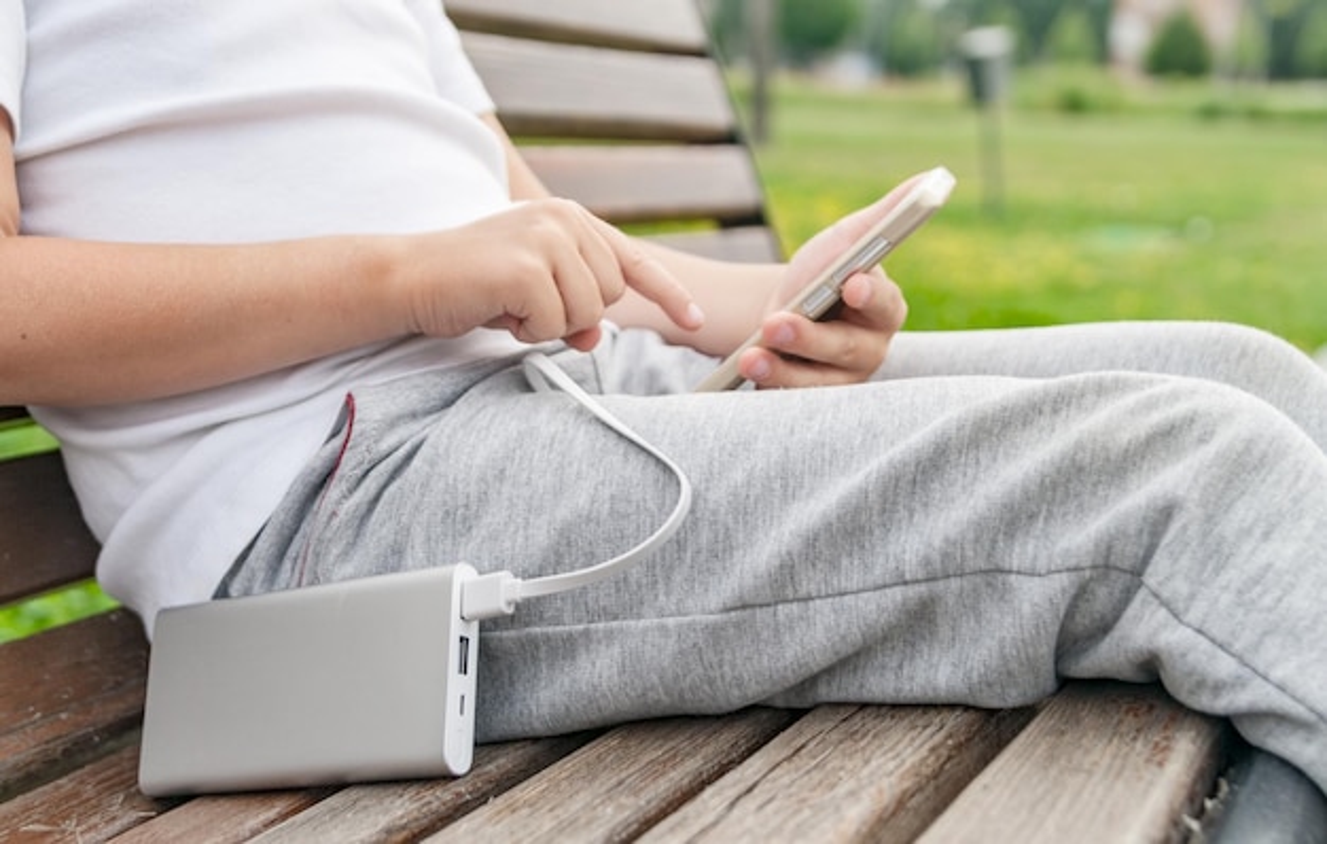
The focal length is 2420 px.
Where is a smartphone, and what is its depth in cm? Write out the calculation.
Pixel: (851, 266)
Edges: (696, 391), (952, 174)
Apparent size = sqrt((952 - 696)^2 + (391 - 174)^2) = 336 px
Physical size: about 14.3 cm
Distance from the camera = focal length * physical size / apparent size = 2420 * 14.3 / 336 = 103.0 cm
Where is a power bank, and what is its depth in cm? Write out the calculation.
Pixel: (312, 688)
Edges: (147, 717), (478, 658)
Apparent size = sqrt((478 - 147)^2 + (717 - 658)^2) = 336 px
Physical size: about 12.9 cm
Distance from the camera = focal length * physical size / apparent size = 2420 * 12.9 / 336 = 92.9 cm
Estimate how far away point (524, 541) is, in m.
0.932
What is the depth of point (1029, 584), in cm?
87.7
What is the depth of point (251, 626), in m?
0.950
